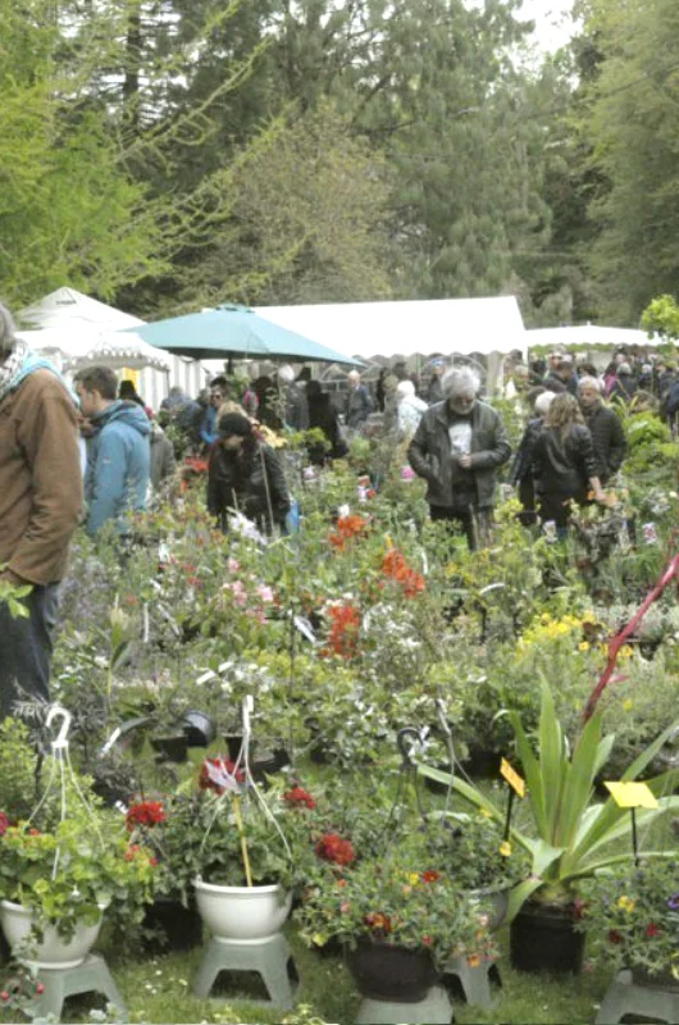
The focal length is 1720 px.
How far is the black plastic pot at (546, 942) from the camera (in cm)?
462.5
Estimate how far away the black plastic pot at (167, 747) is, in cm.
628.9
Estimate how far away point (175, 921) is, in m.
4.73
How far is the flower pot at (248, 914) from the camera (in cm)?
439.5
